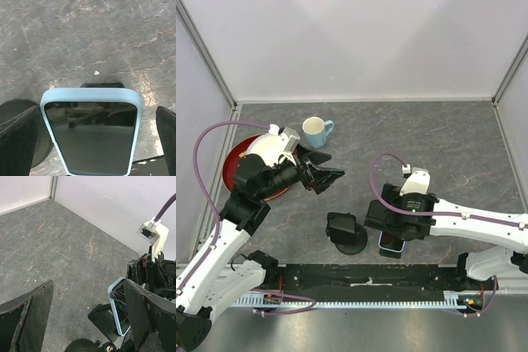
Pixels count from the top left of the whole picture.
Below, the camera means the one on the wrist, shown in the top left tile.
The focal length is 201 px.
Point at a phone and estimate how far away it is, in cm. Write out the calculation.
Position in the image: (90, 137)
Edges: (49, 132), (138, 132)
Size in the image = 138 - 49 = 89 px
Real size ~ 7.5 cm
Depth = focal length * real size / size in the image = 201 * 7.5 / 89 = 16.9 cm
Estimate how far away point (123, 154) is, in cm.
19.7
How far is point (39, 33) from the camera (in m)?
0.318
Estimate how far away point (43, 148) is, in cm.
30.9
